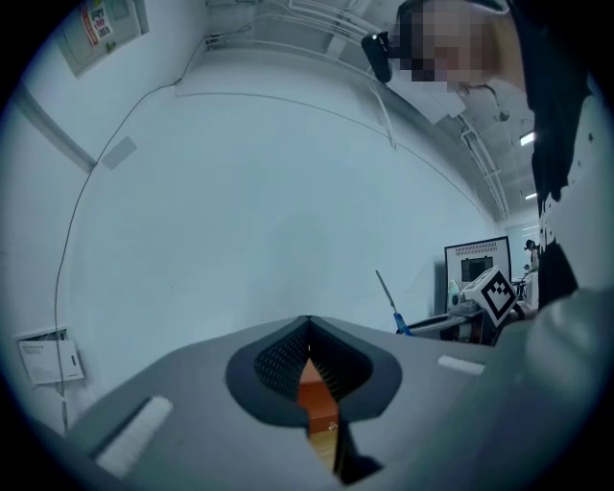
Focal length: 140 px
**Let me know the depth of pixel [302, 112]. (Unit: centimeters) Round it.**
73 centimeters.

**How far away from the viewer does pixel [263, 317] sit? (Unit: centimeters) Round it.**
49 centimeters.

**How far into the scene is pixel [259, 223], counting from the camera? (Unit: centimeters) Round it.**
55 centimeters.

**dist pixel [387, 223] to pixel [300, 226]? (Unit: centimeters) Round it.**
49 centimeters.

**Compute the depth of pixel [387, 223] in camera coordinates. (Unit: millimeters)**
736 millimeters.

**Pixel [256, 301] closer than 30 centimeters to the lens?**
No.

